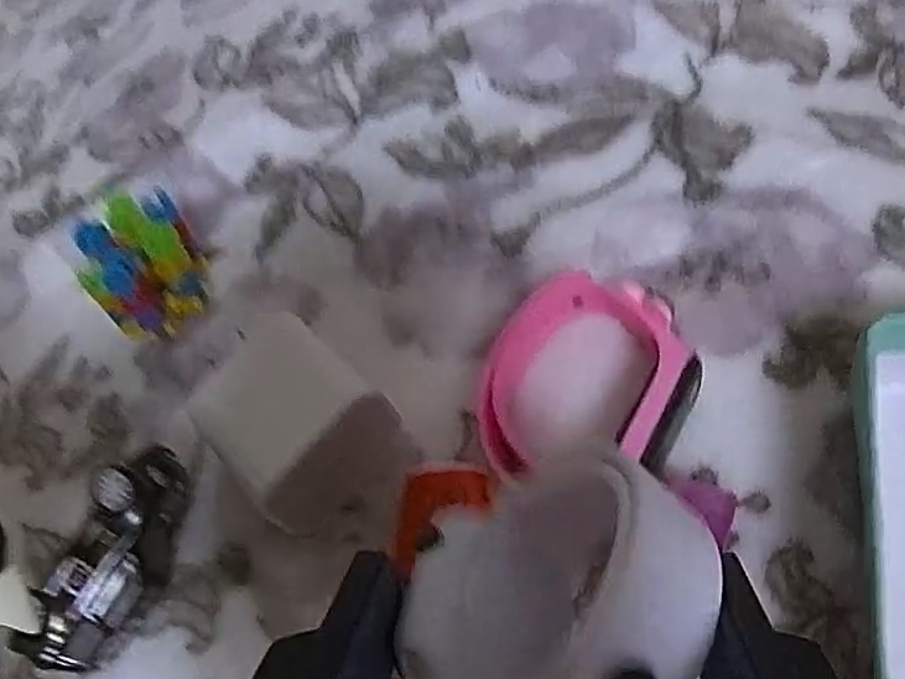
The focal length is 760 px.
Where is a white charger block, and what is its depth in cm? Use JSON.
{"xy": [301, 439], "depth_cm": 17.6}
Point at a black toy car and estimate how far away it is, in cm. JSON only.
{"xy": [115, 550], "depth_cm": 17.4}
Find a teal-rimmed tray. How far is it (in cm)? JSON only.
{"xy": [877, 488], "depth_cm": 13.8}
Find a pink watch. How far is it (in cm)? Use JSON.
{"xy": [586, 377], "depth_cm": 19.8}
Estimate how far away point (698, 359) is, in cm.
18.2
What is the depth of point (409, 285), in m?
0.22
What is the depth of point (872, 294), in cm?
19.0
